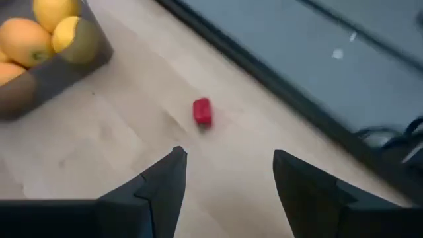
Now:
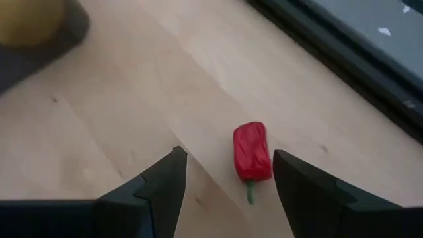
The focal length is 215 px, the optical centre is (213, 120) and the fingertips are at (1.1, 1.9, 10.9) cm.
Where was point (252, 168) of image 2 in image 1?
[202, 117]
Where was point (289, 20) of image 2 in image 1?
[224, 49]
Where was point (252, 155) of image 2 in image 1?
[202, 111]
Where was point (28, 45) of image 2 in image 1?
[81, 63]
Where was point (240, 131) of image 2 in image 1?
[196, 102]
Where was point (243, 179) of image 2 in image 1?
[197, 123]
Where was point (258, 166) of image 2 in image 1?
[205, 116]
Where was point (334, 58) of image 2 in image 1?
[249, 71]
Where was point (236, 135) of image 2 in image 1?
[194, 104]
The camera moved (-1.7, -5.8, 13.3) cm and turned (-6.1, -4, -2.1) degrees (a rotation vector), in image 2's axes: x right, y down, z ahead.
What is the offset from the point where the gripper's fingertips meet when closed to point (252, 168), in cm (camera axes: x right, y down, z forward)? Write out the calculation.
In image 1: (202, 117)
Lens distortion: small
With the camera's turn undone = (202, 117) rotated by (6.1, 4, 2.1) degrees = (218, 94)
Parallax in y = 94 − 168 = -74 px
Pixels from centre = 94 − 120 = -26 px
Depth = (focal length × move down − pixels from centre × move ahead) / parallax = (215 × (-5.8) − (-26) × 13.3) / (-74) = (-1247 − (-345.8)) / (-74) = -901.2 / (-74) = 12.2 cm
Right of the camera = (x − centre x) × depth / focal length = (252 − 213) × 12.2 / 215 = 2.2 cm
Down from the camera = (y − centre y) × depth / focal length = (168 − 120) × 12.2 / 215 = 2.7 cm
From the fingertips = (right, down, depth) − fingertips = (2.2, 2.7, 12.2) − (1.1, 1.9, 10.9) = (1.1, 0.8, 1.3) cm
Between the fingers? maybe
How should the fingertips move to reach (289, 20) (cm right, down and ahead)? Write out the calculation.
In image 1: (224, 49)
Lens distortion: small
With the camera's turn undone = (224, 49) rotated by (6.1, 4, 2.1) degrees = (243, 23)
Parallax in x = 243 − 289 = -46 px
Pixels from centre = 243 − 213 = 30 px
Depth = (focal length × move right − pixels from centre × move ahead) / parallax = (215 × (-1.7) − 30 × 13.3) / (-46) = (-365.5 − 399) / (-46) = -764.5 / (-46) = 16.6 cm
Right of the camera ≈ 6.0 cm
Down from the camera ≈ -7.8 cm
From the fingertips = (right, down, depth) − fingertips = (6.0, -7.8, 16.6) − (1.1, 1.9, 10.9) = (4.9, -9.7, 5.7) cm
Between the fingers? no
